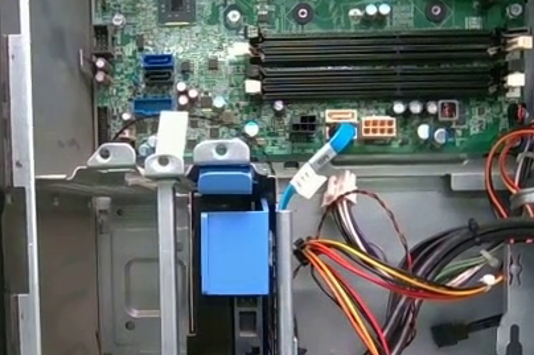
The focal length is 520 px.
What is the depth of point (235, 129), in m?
0.300
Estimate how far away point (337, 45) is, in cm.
29.2
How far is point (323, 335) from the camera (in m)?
0.316
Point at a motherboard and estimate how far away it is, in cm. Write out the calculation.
Location: (272, 28)
Opposite edges: (94, 38), (513, 38)
Apparent span = 513 − 94 = 419 px
Physical span ≈ 23.2 cm
Depth = focal length × physical span / apparent span = 520 × 23.2 / 419 = 28.8 cm
